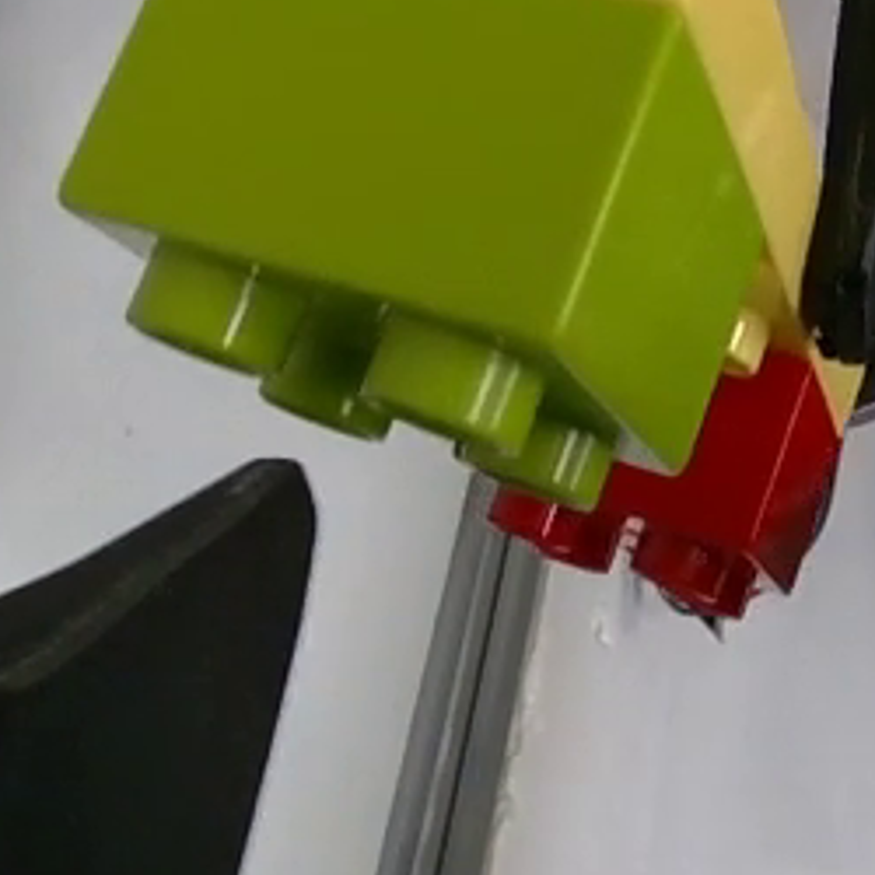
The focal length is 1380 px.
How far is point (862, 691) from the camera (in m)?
0.752
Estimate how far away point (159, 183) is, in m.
0.075
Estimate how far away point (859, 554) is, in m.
0.795
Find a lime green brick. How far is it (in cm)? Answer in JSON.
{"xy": [442, 197], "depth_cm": 7.1}
